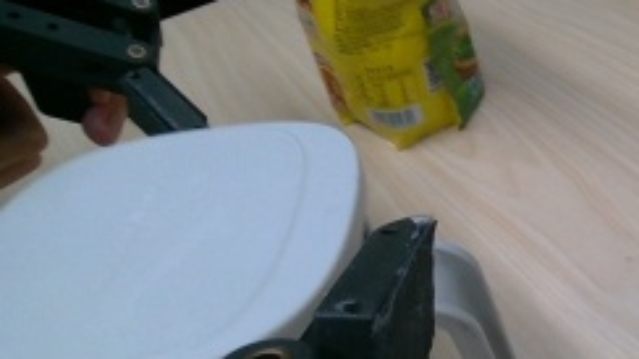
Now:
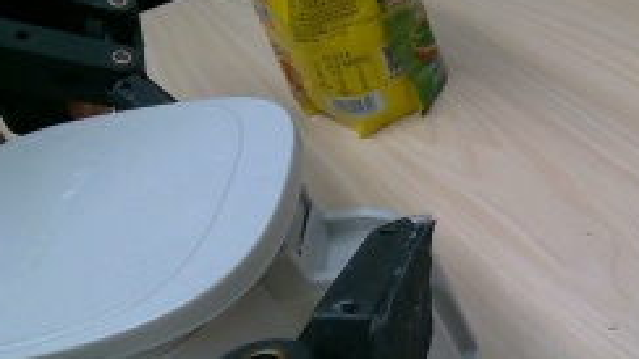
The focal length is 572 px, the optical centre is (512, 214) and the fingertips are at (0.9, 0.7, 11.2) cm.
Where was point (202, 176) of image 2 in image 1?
[269, 207]
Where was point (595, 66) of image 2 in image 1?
[635, 86]
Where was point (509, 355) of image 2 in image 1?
out of view
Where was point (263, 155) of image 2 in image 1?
[329, 184]
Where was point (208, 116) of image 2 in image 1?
[271, 142]
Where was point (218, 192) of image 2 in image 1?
[286, 224]
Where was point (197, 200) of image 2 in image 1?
[265, 232]
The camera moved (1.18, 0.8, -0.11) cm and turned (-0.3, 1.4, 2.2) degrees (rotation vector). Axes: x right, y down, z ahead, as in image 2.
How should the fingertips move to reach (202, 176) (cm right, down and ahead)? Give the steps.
Match in image 1: (269, 207)
Lens distortion: small
Corrected for the turn = (269, 207) rotated by (0.3, -1.4, -2.2) degrees = (252, 214)
Shift in x = 252 − 202 = 50 px
Pixels from centre = 252 − 512 = -260 px
Depth = (focal length × move right − pixels from centre × move ahead) ÷ shift = (572 × 1.18 − (-260) × (-0.11)) ÷ 50 = (674.96 − 28.6) ÷ 50 = 646.36 ÷ 50 = 12.9 cm
Right of the camera = (x − centre x) × depth ÷ focal length = (202 − 512) × 12.9 ÷ 572 = -7.0 cm
Down from the camera = (y − centre y) × depth ÷ focal length = (176 − 214) × 12.9 ÷ 572 = -0.9 cm
Offset = (right, down, depth) − fingertips = (-7.0, -0.9, 12.9) − (0.9, 0.7, 11.2) = (-7.9, -1.6, 1.7) cm
Is that point where the fingertips would close? no
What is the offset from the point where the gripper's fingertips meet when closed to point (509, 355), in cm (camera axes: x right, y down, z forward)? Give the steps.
Match in image 1: out of view, so can't triangulate
Depth ≈ 21.3 cm
Right of the camera = (x − centre x) × depth ÷ focal length = (509 − 512) × 21.3 ÷ 572 = -0.1 cm
Down from the camera = (y − centre y) × depth ÷ focal length = (355 − 214) × 21.3 ÷ 572 = 5.3 cm
Offset = (right, down, depth) − fingertips = (-0.1, 5.3, 21.3) − (0.9, 0.7, 11.2) = (-1.0, 4.6, 10.1) cm
Is that point where the fingertips would close? no
